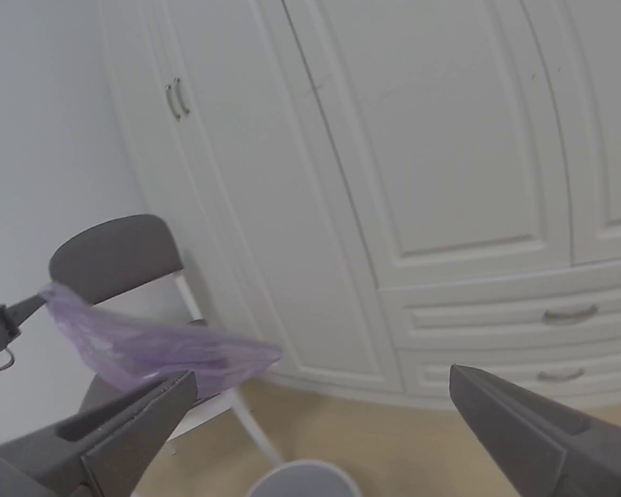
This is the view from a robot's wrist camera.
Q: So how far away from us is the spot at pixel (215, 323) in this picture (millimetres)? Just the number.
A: 1049
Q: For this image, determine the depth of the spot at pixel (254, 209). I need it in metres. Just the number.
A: 0.694
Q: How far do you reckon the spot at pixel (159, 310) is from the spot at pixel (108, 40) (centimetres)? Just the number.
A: 114.3
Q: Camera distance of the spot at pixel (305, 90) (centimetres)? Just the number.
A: 49.9
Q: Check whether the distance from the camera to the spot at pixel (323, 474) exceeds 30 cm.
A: Yes.
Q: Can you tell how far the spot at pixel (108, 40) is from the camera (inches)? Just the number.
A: 29.2
